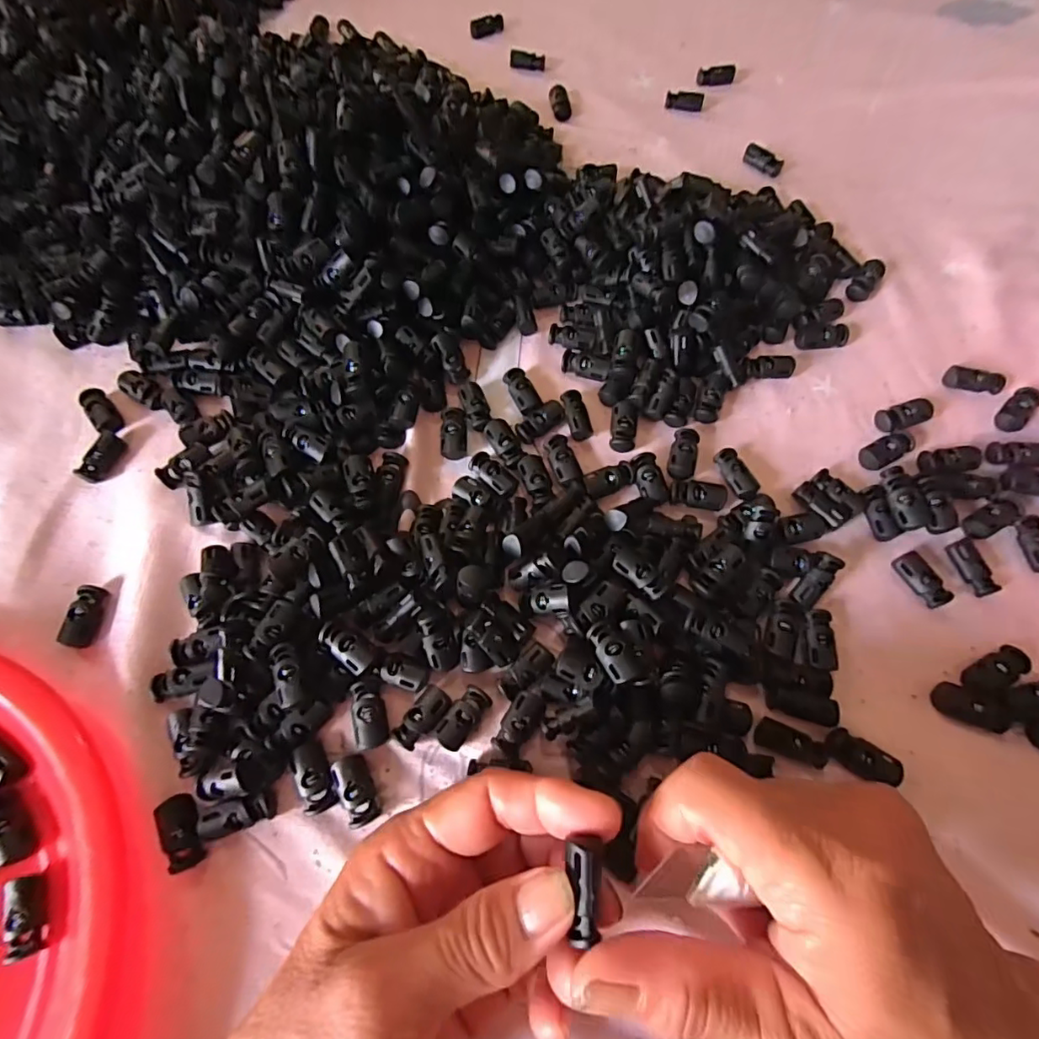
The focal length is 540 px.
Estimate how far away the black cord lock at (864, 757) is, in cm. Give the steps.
Endpoints: (825, 737), (902, 782)
Actual size ≈ 3.8 cm
Apparent size = √((902 - 825)² + (782 - 737)²) = 89 px
Distance from the camera = focal length × actual size / apparent size = 540 × 3.8 / 89 = 23.1 cm
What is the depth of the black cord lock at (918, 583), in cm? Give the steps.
Endpoints: (900, 555), (944, 606)
Actual size ≈ 3.2 cm
Apparent size = √((944 - 900)² + (606 - 555)²) = 67 px
Distance from the camera = focal length × actual size / apparent size = 540 × 3.2 / 67 = 25.8 cm
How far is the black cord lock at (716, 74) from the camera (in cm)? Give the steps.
Endpoints: (696, 78), (736, 73)
Actual size ≈ 3.1 cm
Apparent size = √((736 - 696)² + (78 - 73)²) = 40 px
Distance from the camera = focal length × actual size / apparent size = 540 × 3.1 / 40 = 41.9 cm
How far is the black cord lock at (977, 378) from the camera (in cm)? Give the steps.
Endpoints: (943, 375), (1006, 385)
Actual size ≈ 3.6 cm
Apparent size = √((1006 - 943)² + (385 - 375)²) = 64 px
Distance from the camera = focal length × actual size / apparent size = 540 × 3.6 / 64 = 30.4 cm
